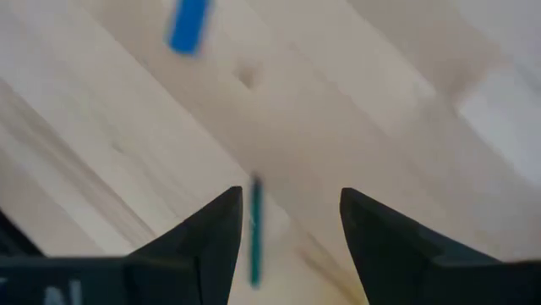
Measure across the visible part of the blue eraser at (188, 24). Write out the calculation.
Physical span ≈ 2.6 cm
Endpoints: (172, 20), (203, 28)
Span in the image = sqrt((203 - 172)^2 + (28 - 20)^2) = 32 px
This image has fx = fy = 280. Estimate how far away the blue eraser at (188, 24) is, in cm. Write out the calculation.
Depth = focal length * physical span / span in the image = 280 * 2.6 / 32 = 22.8 cm
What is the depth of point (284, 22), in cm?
20.2
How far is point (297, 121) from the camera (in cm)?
20.8
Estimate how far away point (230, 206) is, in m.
0.085
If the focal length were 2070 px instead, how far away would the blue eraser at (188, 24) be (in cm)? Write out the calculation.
Depth = focal length * physical span / span in the image = 2070 * 2.6 / 32 = 168.2 cm
